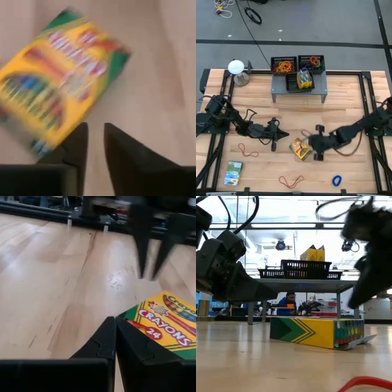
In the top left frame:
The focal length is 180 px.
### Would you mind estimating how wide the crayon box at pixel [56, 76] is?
roughly 0.073 metres

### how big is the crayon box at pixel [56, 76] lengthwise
I'd say 0.118 metres.

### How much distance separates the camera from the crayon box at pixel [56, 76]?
Approximately 0.137 metres.

